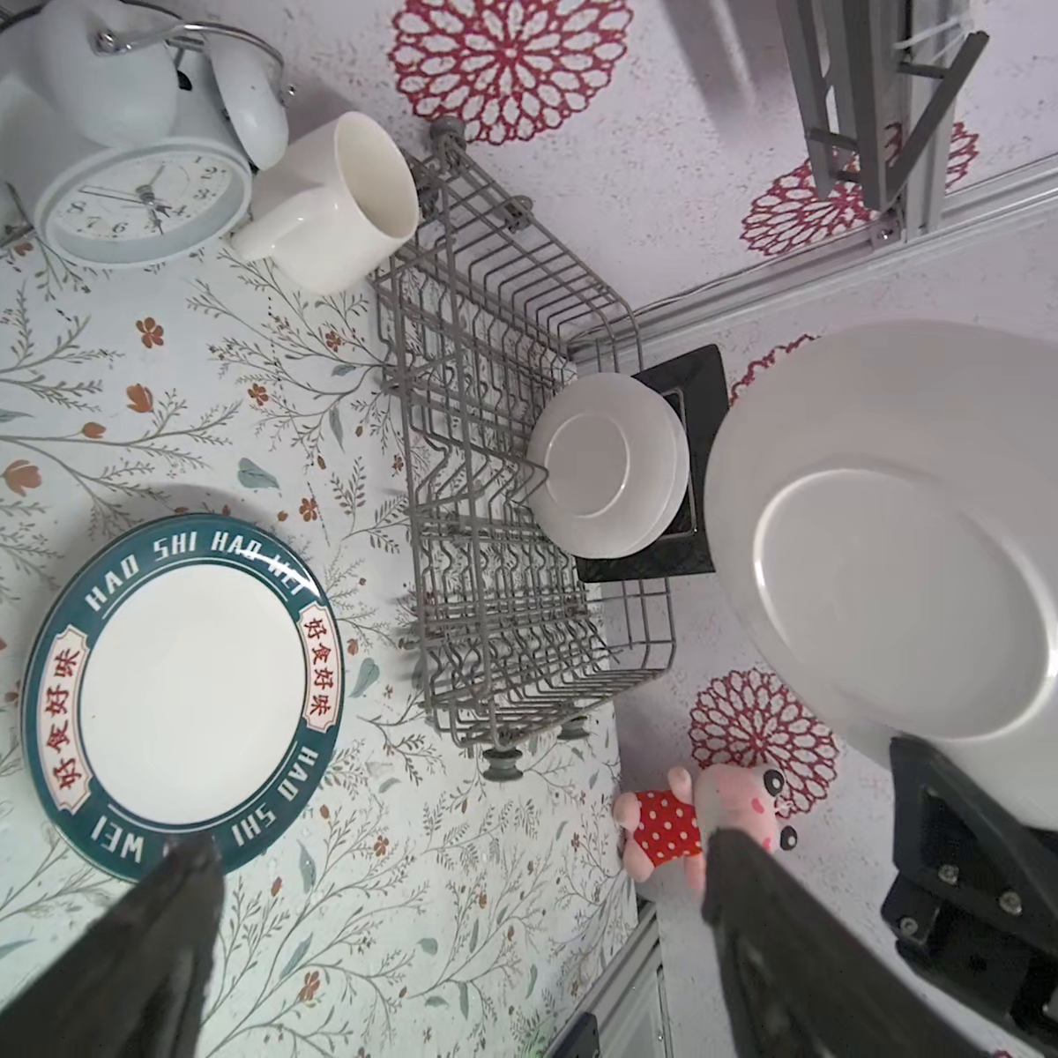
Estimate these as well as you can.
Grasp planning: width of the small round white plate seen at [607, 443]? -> around 14.7 cm
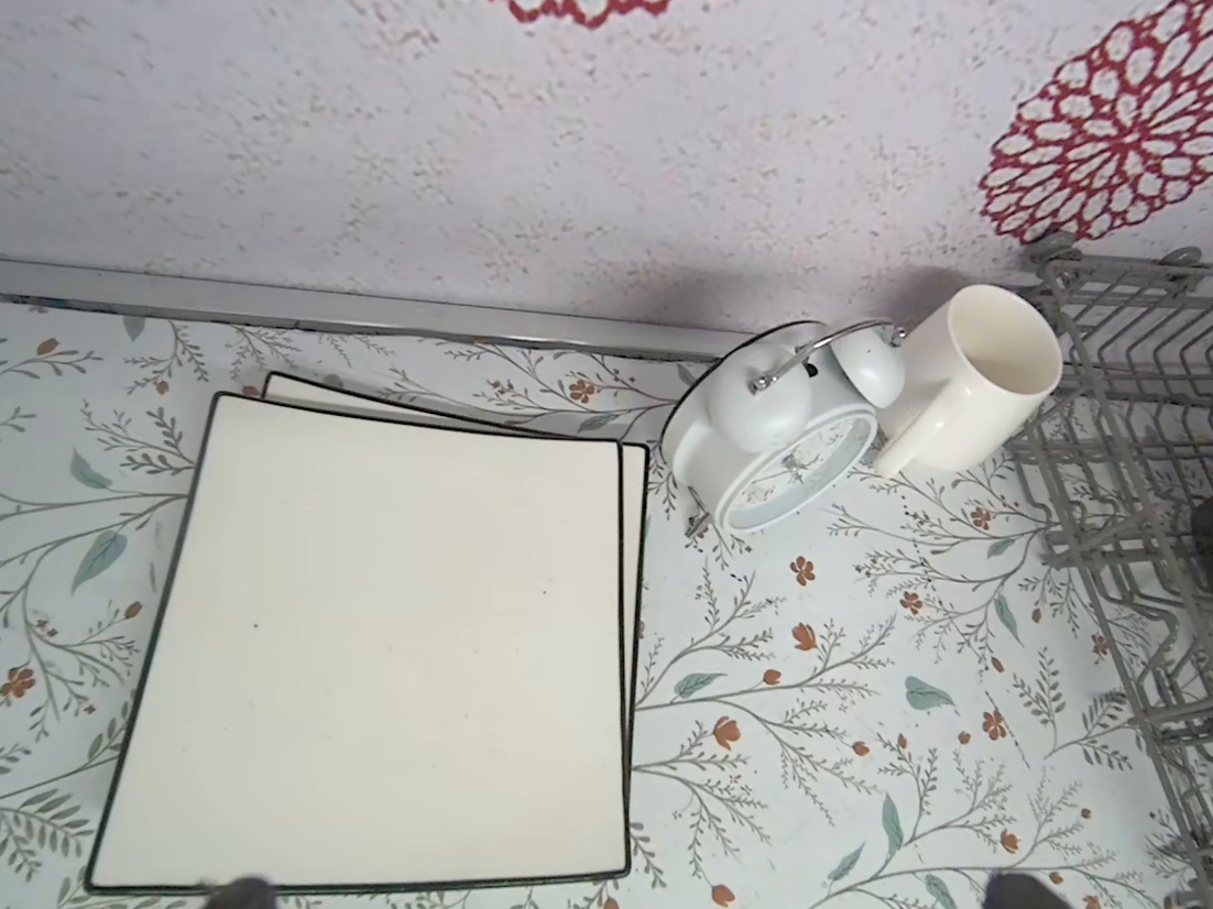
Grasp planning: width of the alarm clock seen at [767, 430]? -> around 12.7 cm
